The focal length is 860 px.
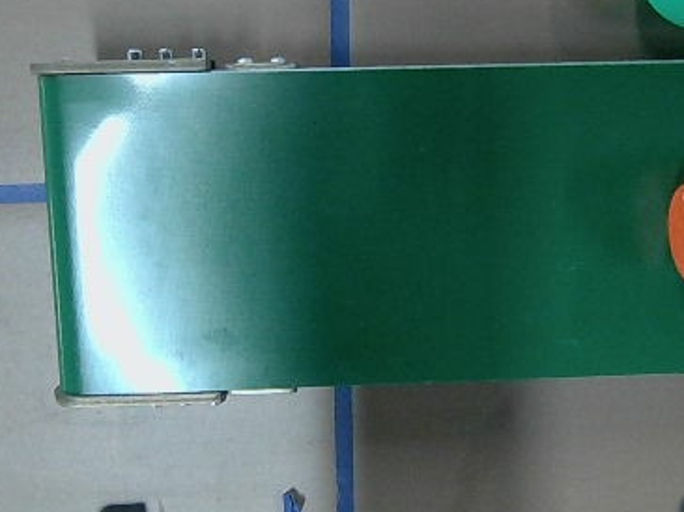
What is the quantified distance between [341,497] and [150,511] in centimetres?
10.8

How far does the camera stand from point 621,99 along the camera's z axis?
389 millimetres

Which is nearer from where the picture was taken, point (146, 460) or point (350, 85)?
point (350, 85)

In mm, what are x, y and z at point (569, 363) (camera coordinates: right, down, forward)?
(108, 51, 413)

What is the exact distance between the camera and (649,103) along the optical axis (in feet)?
1.28

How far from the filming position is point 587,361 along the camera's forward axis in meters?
0.41

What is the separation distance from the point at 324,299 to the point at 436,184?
7.5 centimetres

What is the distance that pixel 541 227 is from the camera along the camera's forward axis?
1.313 ft

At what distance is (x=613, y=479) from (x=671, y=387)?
0.06 meters

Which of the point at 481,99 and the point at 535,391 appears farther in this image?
the point at 535,391

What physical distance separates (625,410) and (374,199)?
21.3cm

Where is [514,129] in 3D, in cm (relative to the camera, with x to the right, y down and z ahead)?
(7.9, -5.8, 39.1)

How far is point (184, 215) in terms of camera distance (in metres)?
0.40

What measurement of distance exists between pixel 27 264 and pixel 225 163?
0.494 feet

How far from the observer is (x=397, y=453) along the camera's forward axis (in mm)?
501

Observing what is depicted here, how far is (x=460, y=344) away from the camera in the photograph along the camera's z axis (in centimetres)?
41.0

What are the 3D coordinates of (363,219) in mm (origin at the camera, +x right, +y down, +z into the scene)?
(10, -17, 398)

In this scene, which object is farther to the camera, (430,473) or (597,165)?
(430,473)

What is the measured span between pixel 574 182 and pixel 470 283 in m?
0.07

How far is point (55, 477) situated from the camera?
0.50 meters

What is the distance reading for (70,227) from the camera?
15.62 inches
